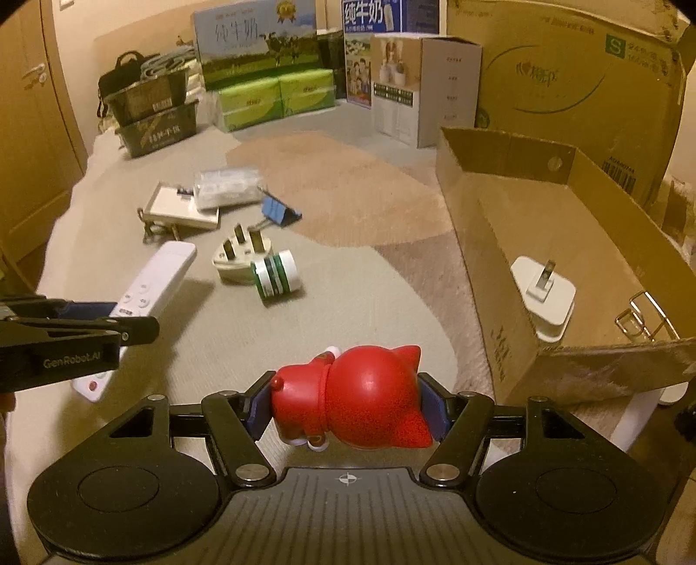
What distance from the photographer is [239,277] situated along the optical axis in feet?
0.861

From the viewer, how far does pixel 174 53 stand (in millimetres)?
881

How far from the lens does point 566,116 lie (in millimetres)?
322

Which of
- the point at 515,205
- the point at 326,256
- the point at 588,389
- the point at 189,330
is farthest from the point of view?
the point at 515,205

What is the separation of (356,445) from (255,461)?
57 millimetres

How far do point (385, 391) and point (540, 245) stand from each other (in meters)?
0.270

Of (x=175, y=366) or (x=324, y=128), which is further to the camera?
(x=324, y=128)

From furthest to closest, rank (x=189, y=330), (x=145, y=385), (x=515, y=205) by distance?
(x=515, y=205)
(x=189, y=330)
(x=145, y=385)

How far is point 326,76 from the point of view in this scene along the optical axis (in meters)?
0.596

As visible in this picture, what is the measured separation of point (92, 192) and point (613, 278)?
2.701ft

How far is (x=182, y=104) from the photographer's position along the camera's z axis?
1.805 ft

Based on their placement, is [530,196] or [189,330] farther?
[530,196]

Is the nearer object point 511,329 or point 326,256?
point 511,329

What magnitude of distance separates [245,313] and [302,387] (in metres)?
0.142

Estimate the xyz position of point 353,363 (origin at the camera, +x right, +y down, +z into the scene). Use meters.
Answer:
(0.002, 0.022, 0.113)

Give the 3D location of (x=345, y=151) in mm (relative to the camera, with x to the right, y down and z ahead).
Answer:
(-3, -227, 455)

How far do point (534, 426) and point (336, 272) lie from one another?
21.6 cm

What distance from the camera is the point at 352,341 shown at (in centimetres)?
22.2

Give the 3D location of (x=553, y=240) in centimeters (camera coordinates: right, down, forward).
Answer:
(21.7, -6.3, 28.8)

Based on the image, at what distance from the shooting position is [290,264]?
0.238 metres

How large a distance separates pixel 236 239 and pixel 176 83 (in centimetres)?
54.6

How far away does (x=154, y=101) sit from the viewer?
50.6 cm

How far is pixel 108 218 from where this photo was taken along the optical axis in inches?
14.87
